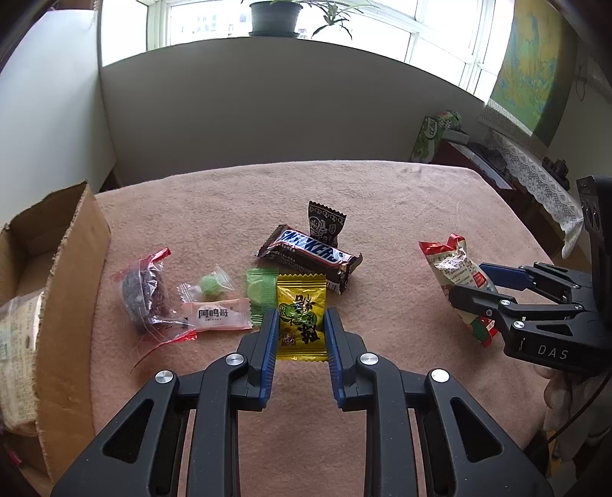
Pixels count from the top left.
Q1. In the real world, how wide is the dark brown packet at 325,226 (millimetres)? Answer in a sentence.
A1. The span of the dark brown packet at 325,226 from edge to edge is 26 mm.

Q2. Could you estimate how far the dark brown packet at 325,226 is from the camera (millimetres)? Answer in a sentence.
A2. Looking through the camera, the dark brown packet at 325,226 is about 170 mm away.

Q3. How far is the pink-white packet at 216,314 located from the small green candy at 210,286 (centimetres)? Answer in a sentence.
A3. The distance of the pink-white packet at 216,314 from the small green candy at 210,286 is about 2.0 cm.

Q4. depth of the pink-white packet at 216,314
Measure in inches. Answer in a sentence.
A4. The range from the camera to the pink-white packet at 216,314 is 5.7 in.

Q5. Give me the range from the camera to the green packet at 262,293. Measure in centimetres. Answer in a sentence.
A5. The distance between the lens and the green packet at 262,293 is 16.2 cm.

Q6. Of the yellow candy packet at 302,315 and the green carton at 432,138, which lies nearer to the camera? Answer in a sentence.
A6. Between the yellow candy packet at 302,315 and the green carton at 432,138, the lens is nearest to the yellow candy packet.

